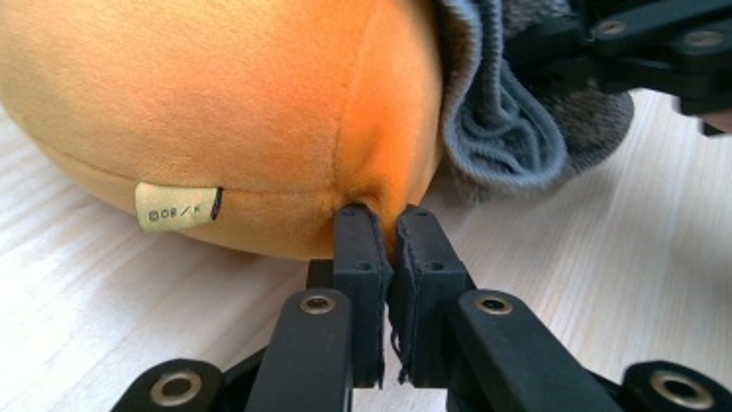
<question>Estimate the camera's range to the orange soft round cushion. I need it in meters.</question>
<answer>0.093 meters</answer>
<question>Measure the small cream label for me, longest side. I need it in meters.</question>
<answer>0.018 meters</answer>
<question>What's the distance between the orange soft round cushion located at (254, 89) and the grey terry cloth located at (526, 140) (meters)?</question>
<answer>0.088 meters</answer>
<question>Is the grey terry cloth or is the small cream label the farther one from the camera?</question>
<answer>the grey terry cloth</answer>
